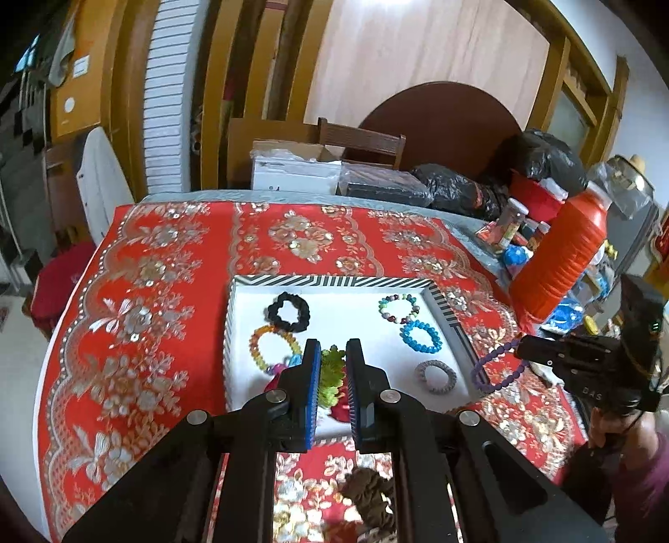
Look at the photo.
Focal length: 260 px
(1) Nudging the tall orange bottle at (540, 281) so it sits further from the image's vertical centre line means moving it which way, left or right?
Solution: Right.
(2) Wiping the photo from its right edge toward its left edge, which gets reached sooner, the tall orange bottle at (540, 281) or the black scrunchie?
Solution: The tall orange bottle.
